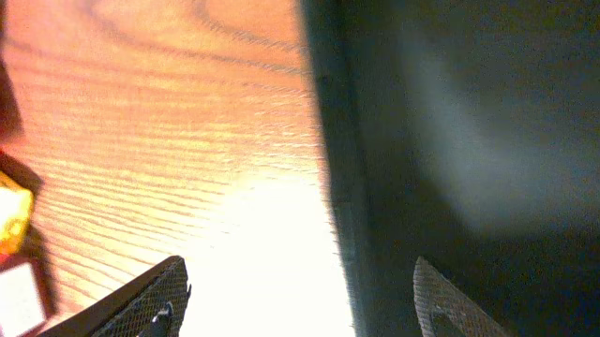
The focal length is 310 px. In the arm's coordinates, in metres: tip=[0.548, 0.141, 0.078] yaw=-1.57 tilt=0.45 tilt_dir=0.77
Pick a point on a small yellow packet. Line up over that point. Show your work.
Small yellow packet: at (15, 196)
Spot straight below the gripper: (345, 211)
Offset right in the picture: about -0.266 m
Offset up in the picture: about -0.007 m (as if seen from straight overhead; perspective puts the point's pixel above the landing spot)
Picture right, in the arm's axes = (cos(yaw), sin(yaw)) = (cos(-1.57), sin(-1.57)) = (0.001, -1.000)
Picture up, in the arm's axes = (-sin(yaw), cos(yaw)) = (1.000, 0.001)
Move = offset right * picture right + offset up * picture up = -0.266 * (0.001, -1.000) + (-0.007) * (1.000, 0.001) = (-0.007, 0.266) m
New position = tip + move = (0.548, 0.141) + (-0.007, 0.266) = (0.541, 0.407) m
Distance to move = sqrt((-0.007)^2 + 0.266^2) = 0.266 m
Already lined up (within 0.02 m)? 0.266 >= 0.02, so no
